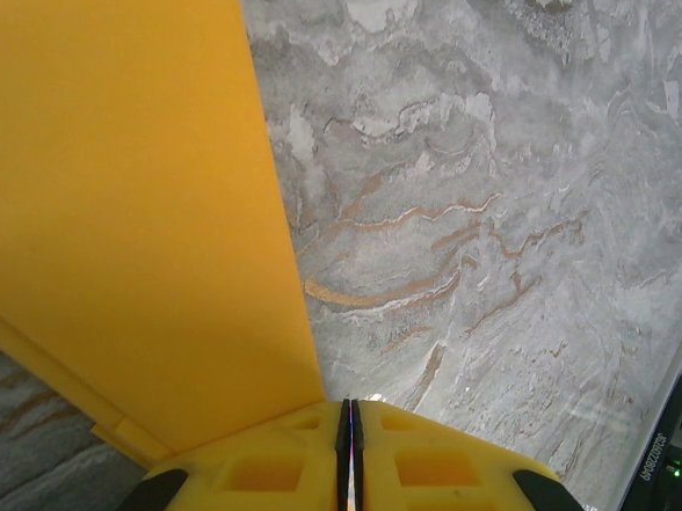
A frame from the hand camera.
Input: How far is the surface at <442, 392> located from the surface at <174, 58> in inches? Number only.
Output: 4.1
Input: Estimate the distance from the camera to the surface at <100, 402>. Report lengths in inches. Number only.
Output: 2.5
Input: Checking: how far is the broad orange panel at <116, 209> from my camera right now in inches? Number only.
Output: 2.3
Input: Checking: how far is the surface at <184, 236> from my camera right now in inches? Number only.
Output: 2.6
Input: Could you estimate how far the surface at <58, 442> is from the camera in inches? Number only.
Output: 2.4
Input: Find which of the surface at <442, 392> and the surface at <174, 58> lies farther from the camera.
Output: surface at <442, 392>
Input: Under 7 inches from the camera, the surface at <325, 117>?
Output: Yes.
